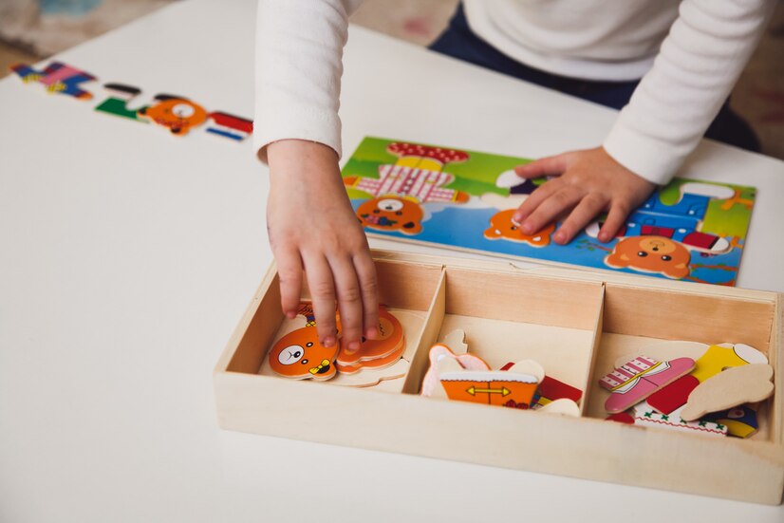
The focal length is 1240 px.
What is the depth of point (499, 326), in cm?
67.4
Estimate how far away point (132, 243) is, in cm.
74.2
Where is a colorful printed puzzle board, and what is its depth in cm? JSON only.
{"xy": [496, 191], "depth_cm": 78.5}
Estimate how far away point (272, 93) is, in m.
0.703
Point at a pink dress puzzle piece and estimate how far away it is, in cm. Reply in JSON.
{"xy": [641, 380], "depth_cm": 62.4}
